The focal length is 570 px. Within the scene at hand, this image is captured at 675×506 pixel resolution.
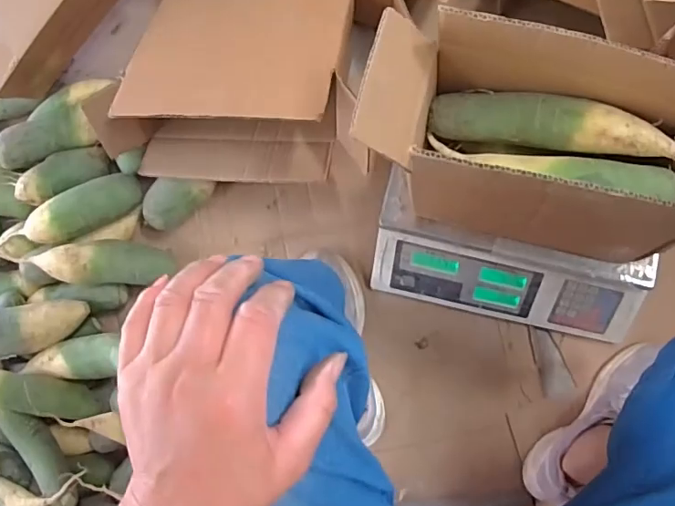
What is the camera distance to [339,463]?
0.31 metres

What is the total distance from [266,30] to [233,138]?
15.3cm

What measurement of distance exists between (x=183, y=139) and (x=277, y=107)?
0.650ft

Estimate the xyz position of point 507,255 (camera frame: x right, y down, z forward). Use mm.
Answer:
(193, 3, 620)

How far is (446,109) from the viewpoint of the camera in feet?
1.74

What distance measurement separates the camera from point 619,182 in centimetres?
45.6

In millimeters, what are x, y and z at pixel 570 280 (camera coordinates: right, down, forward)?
(273, 33, 625)

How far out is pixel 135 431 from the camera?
234 mm

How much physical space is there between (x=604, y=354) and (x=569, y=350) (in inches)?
1.92

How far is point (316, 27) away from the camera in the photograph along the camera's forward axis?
24.29 inches

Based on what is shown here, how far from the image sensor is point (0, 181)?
717mm

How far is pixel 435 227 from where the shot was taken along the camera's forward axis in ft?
2.06

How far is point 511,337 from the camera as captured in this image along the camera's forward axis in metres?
0.70

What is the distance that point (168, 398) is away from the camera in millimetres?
227

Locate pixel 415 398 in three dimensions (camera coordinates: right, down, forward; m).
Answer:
(0.096, 0.188, 0.703)
